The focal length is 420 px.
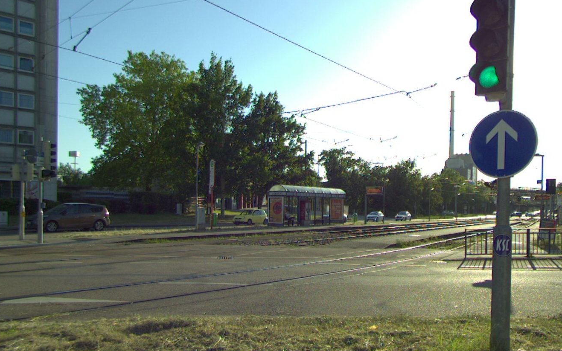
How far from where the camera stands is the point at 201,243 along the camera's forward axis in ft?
51.9

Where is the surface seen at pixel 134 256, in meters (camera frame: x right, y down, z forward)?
(-4.26, 2.27, 12.14)

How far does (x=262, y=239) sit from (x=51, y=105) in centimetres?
2799

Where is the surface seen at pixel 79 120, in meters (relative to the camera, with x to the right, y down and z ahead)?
(-25.34, -6.68, 53.63)

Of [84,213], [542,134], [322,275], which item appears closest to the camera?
[542,134]

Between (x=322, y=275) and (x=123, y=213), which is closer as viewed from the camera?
(x=322, y=275)

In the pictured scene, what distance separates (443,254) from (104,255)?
10.7m

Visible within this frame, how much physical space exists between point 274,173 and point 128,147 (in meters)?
19.2

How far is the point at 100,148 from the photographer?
4761 centimetres

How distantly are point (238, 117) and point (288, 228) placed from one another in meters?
23.6

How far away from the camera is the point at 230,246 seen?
49.5 ft

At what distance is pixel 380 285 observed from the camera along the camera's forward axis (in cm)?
822

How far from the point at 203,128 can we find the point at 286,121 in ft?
48.0

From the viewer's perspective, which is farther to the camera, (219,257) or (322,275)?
(219,257)

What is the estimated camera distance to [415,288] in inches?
313

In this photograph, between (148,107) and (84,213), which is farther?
(148,107)

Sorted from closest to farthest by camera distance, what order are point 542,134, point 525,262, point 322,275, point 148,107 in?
1. point 542,134
2. point 322,275
3. point 525,262
4. point 148,107

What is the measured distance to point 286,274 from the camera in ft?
31.0

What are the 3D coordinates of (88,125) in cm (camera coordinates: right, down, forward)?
(-2334, -581, 5162)

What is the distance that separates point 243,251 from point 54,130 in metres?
30.9

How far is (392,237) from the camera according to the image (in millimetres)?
19333

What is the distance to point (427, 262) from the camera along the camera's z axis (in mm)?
11806

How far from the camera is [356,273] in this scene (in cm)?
965
